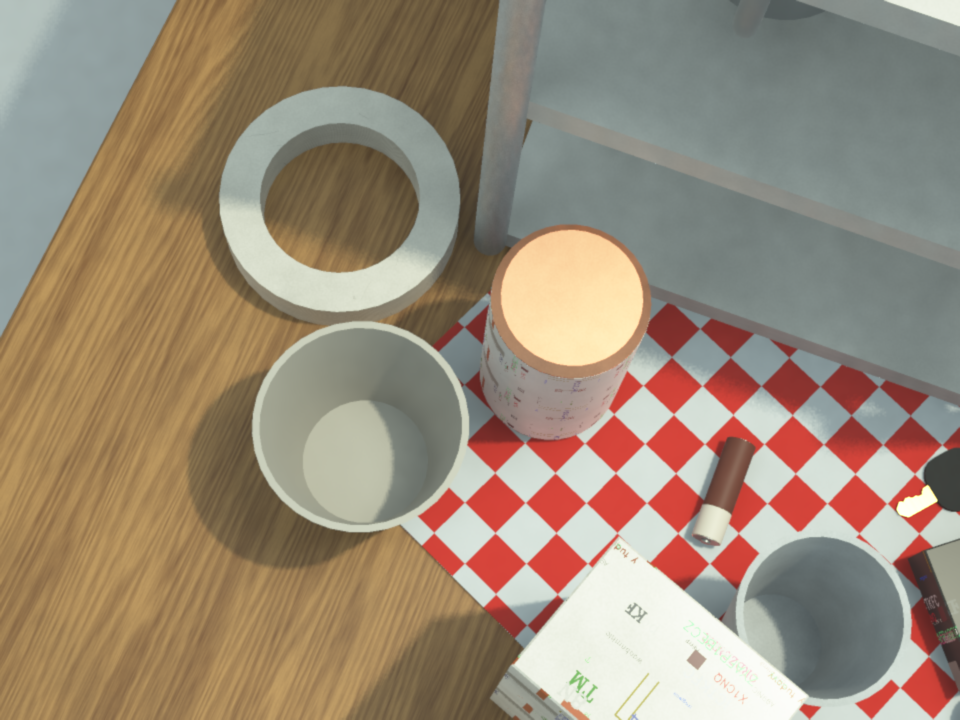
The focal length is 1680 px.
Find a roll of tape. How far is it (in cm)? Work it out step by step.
Location: (309, 131)
Endpoints: (221, 216), (459, 194)
Apparent size = √((459 - 221)² + (216 - 194)²) = 239 px
Real size ≈ 11.3 cm
Depth = focal length × real size / apparent size = 1680 × 11.3 / 239 = 79.4 cm
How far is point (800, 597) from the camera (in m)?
0.77
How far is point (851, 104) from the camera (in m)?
0.66
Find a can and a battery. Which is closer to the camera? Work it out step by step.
Can: at (562, 329), depth ≈ 68.1 cm
Battery: at (723, 491), depth ≈ 77.6 cm
Depths: 68.1 < 77.6
Answer: can
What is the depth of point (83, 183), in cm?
82.1
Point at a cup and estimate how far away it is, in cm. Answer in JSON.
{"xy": [360, 426], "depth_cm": 78.7}
